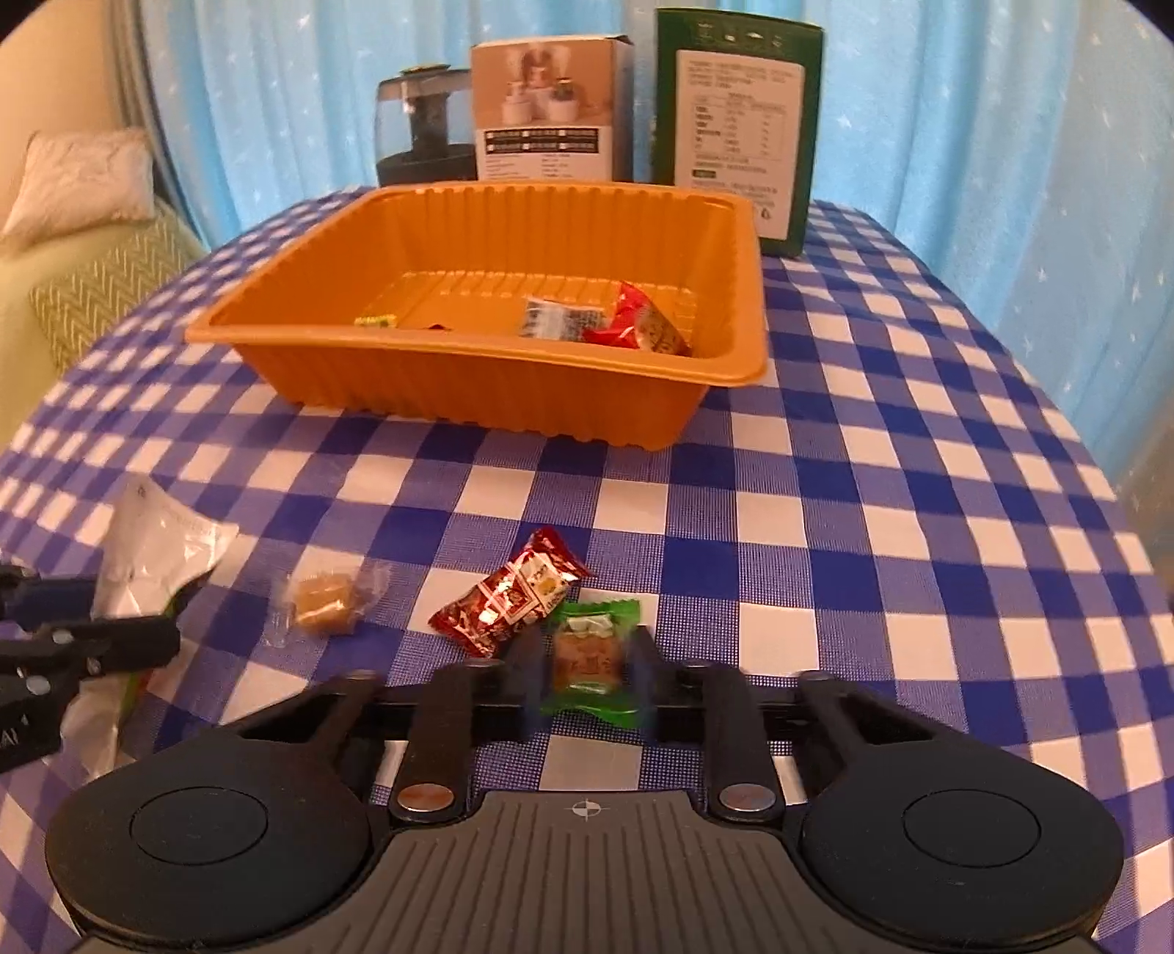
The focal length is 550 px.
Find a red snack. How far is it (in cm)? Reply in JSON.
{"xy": [519, 594], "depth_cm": 16.9}
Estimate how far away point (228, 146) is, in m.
0.869
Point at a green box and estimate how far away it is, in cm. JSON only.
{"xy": [743, 78], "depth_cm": 29.8}
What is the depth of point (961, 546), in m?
0.198
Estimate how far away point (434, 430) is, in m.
0.252
